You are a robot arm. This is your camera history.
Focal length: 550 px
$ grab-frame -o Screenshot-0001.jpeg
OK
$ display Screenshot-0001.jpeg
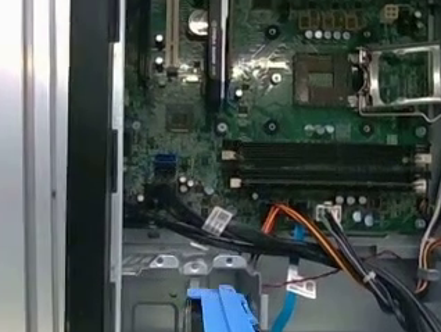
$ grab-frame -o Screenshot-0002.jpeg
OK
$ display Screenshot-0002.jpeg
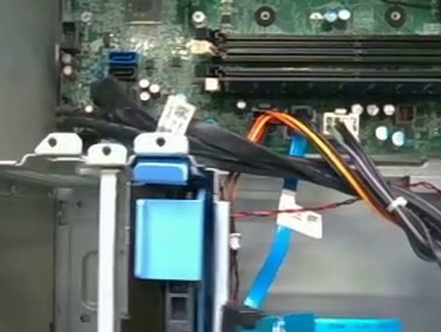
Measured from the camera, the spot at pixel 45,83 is 295 mm away.
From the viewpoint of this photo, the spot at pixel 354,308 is 333 mm away.
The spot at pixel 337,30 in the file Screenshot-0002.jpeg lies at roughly 330 mm from the camera.
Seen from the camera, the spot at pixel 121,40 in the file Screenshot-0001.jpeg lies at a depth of 285 mm.
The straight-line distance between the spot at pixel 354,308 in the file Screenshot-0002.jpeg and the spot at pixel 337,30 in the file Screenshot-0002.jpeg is 165 mm.
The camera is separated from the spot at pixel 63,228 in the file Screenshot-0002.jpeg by 333 mm.
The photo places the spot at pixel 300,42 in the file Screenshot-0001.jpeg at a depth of 447 mm.
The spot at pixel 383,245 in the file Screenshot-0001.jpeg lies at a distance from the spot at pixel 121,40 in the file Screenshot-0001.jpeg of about 275 mm.
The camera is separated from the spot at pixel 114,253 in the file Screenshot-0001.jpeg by 274 mm.
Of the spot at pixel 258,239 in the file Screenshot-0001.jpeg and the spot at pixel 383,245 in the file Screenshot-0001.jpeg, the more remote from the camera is the spot at pixel 383,245 in the file Screenshot-0001.jpeg.
